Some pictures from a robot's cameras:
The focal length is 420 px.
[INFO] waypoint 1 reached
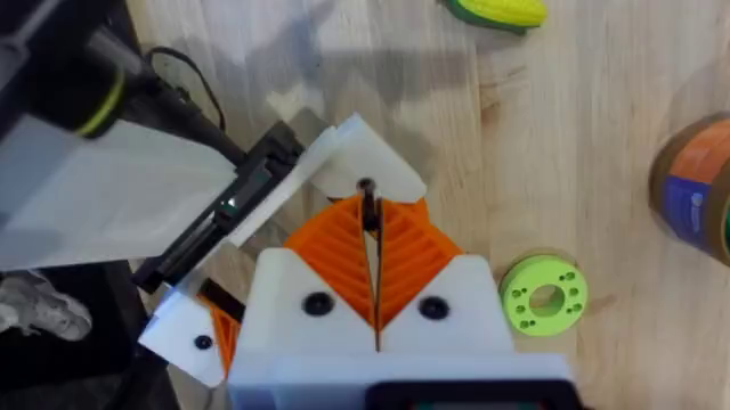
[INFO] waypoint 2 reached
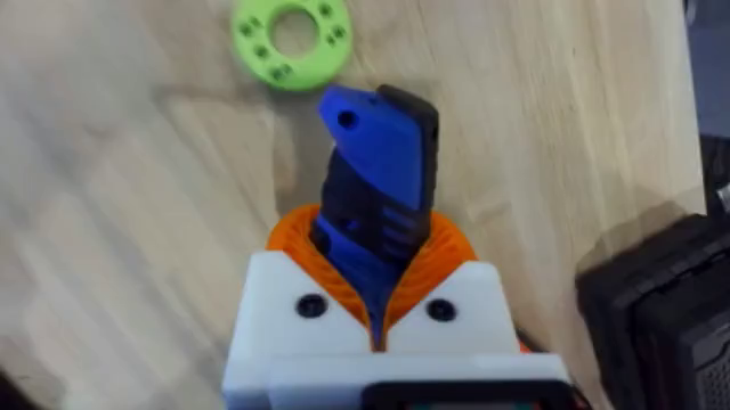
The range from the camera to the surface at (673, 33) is 41cm.
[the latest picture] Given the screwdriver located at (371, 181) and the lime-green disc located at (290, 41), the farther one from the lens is the lime-green disc.
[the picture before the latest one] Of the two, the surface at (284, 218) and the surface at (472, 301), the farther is the surface at (284, 218).
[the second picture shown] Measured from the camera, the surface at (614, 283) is 43cm away.
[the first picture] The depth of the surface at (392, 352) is 11cm.
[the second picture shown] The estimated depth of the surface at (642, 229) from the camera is 47cm.
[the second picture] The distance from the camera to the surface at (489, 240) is 43cm.
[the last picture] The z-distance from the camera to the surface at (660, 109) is 43cm.
